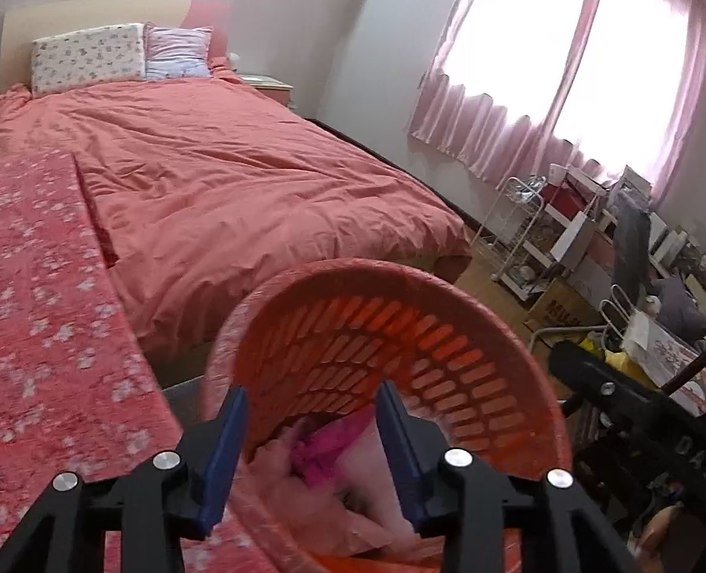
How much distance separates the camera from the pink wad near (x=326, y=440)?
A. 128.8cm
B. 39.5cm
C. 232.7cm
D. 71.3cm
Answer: B
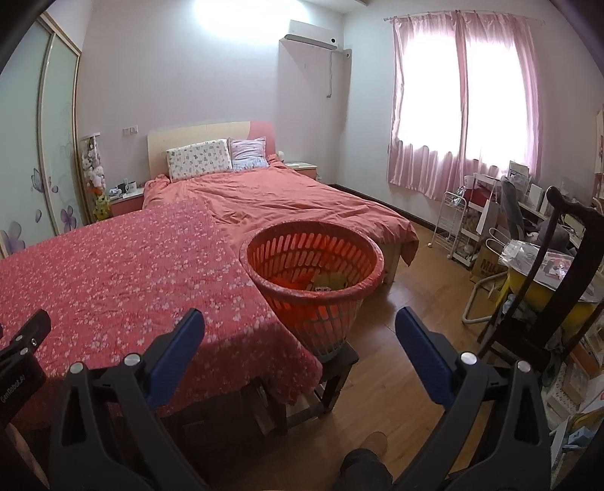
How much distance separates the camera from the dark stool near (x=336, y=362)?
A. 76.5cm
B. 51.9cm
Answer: B
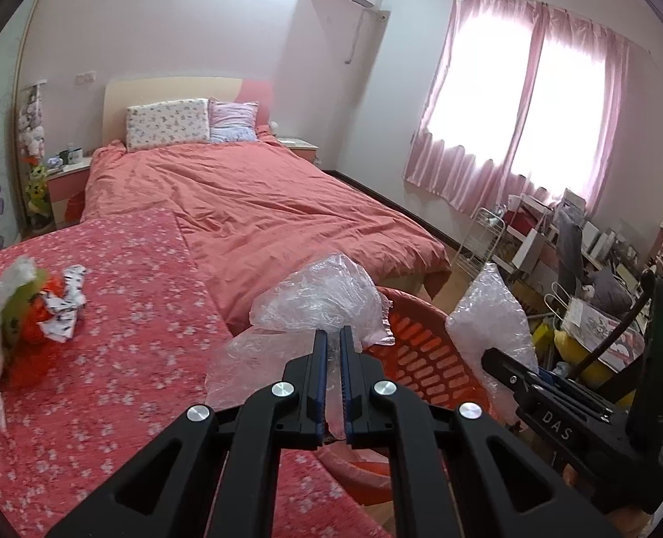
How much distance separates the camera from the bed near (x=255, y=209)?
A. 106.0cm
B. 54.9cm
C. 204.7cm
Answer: A
